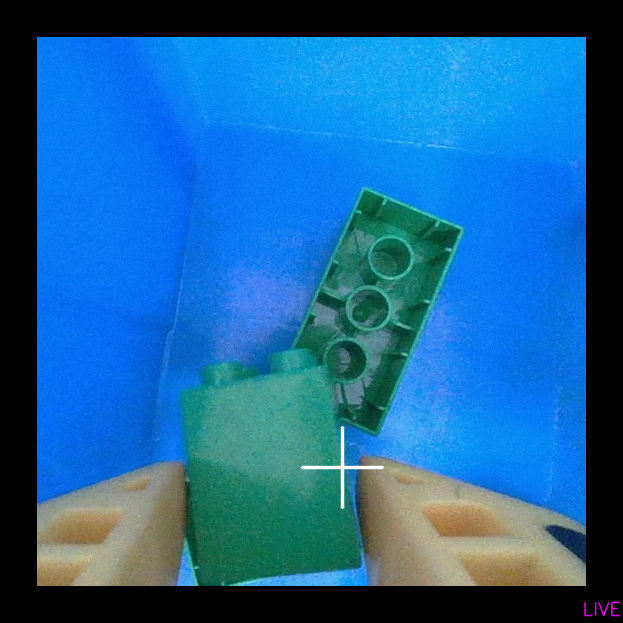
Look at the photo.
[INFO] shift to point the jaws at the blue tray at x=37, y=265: left by 4 cm, up by 5 cm
